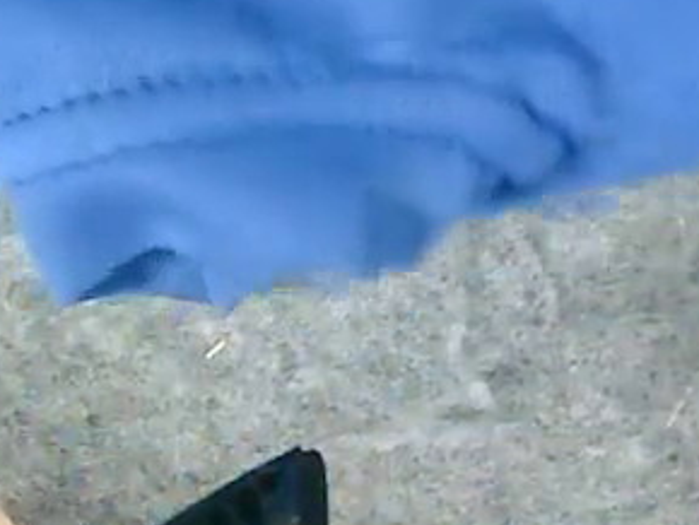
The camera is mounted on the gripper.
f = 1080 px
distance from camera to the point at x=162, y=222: 165 mm
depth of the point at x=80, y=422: 203 mm
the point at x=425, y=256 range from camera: 170 mm
